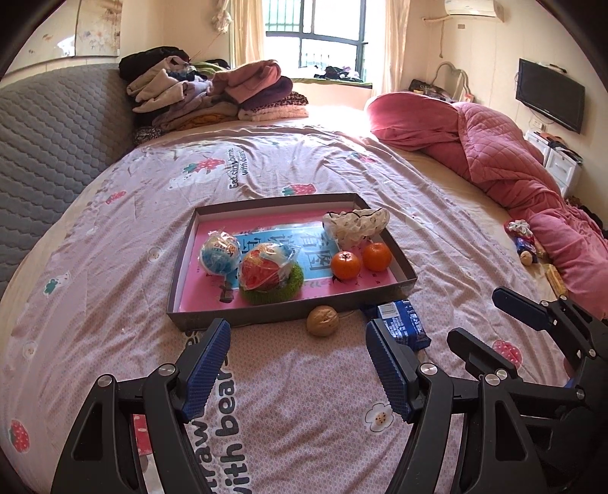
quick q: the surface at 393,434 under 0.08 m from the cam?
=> no
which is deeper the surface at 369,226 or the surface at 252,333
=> the surface at 369,226
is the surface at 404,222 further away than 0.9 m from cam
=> no
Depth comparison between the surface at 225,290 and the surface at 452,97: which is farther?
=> the surface at 452,97
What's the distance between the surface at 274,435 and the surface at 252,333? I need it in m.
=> 0.115 m
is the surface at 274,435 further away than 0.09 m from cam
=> yes
